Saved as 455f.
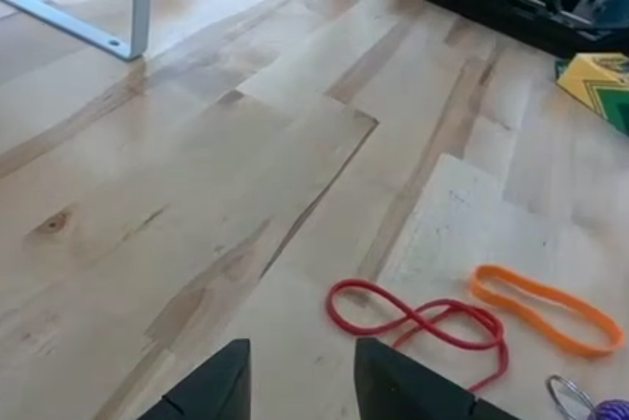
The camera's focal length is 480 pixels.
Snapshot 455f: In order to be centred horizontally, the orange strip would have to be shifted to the left.
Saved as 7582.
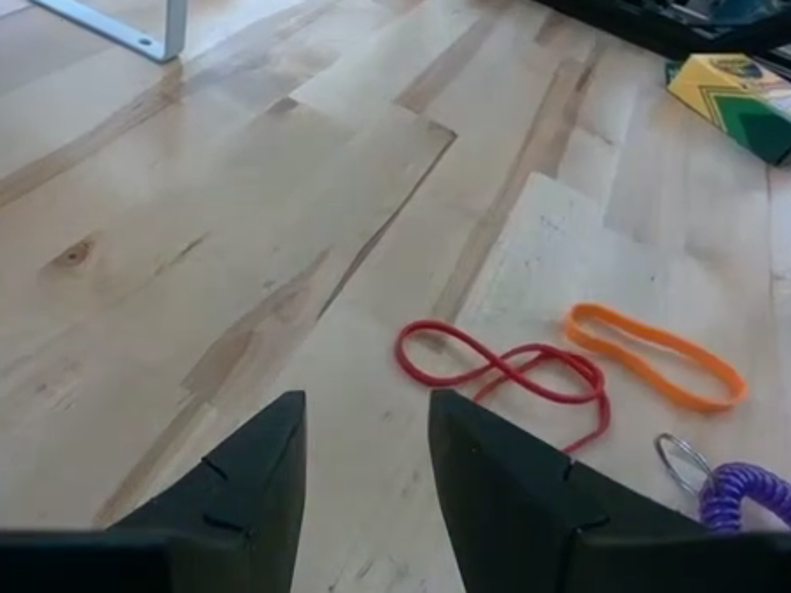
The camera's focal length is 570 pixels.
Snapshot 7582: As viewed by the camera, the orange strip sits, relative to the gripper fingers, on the right.
